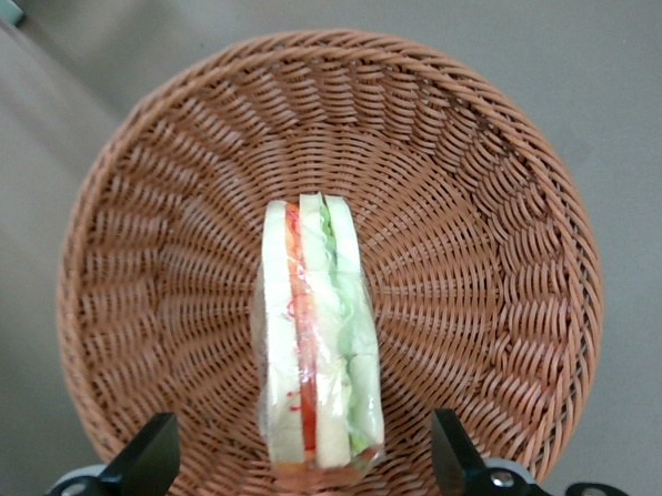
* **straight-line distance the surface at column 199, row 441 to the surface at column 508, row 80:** 30.2 centimeters
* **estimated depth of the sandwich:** 18.4 centimeters
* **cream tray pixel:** cream tray not visible
